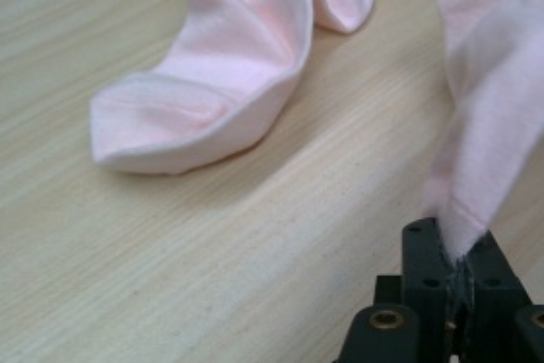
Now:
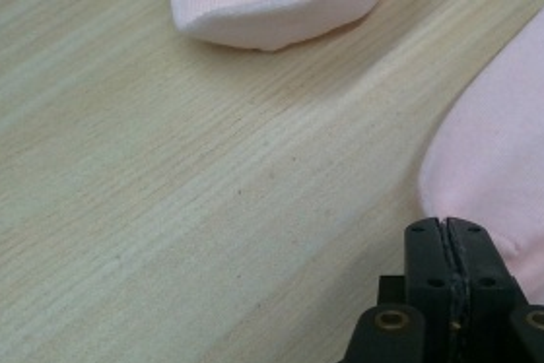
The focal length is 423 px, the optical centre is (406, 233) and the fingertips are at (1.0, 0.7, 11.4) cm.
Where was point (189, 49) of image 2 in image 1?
[106, 176]
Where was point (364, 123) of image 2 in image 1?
[249, 230]
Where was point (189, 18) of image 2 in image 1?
[104, 154]
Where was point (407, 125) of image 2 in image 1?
[284, 231]
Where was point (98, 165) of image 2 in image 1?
[15, 274]
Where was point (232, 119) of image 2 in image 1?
[137, 231]
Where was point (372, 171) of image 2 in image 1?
[252, 270]
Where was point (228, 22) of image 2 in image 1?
[133, 158]
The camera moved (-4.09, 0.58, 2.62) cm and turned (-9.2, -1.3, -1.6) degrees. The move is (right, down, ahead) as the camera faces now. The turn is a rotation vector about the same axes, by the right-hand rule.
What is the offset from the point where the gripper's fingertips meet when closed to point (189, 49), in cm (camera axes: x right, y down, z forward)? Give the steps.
Match in image 1: (106, 176)
Lens distortion: small
With the camera's turn undone = (106, 176) rotated by (9.2, 1.3, 1.6) degrees = (112, 98)
Parallax in x = 112 - 189 = -77 px
Pixels from centre = 112 - 406 = -294 px
Depth = (focal length · move right - pixels from centre · move ahead) / parallax = (423 · (-4.09) - (-294) · 2.62) / (-77) = (-1730.07 - (-770.28)) / (-77) = -959.79 / (-77) = 12.5 cm
Right of the camera = (x - centre x) · depth / focal length = (189 - 406) · 12.5 / 423 = -6.4 cm
Down from the camera = (y - centre y) · depth / focal length = (49 - 233) · 12.5 / 423 = -5.4 cm
Offset = (right, down, depth) - fingertips = (-6.4, -5.4, 12.5) - (1.0, 0.7, 11.4) = (-7.4, -6.1, 1.1) cm
If I closed now, would that point be between the fingertips? no
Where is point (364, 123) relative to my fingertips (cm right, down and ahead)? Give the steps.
Match in image 1: (249, 230)
Lens distortion: small
With the camera's turn undone = (249, 230) rotated by (9.2, 1.3, 1.6) degrees = (259, 157)
Parallax in x = 259 - 364 = -105 px
Pixels from centre = 259 - 406 = -147 px
Depth = (focal length · move right - pixels from centre · move ahead) / parallax = (423 · (-4.09) - (-147) · 2.62) / (-105) = (-1730.07 - (-385.14)) / (-105) = -1344.93 / (-105) = 12.8 cm
Right of the camera = (x - centre x) · depth / focal length = (364 - 406) · 12.8 / 423 = -1.3 cm
Down from the camera = (y - centre y) · depth / focal length = (123 - 233) · 12.8 / 423 = -3.3 cm
Offset = (right, down, depth) - fingertips = (-1.3, -3.3, 12.8) - (1.0, 0.7, 11.4) = (-2.3, -4.0, 1.4) cm
If I closed now, would that point be between the fingertips? no
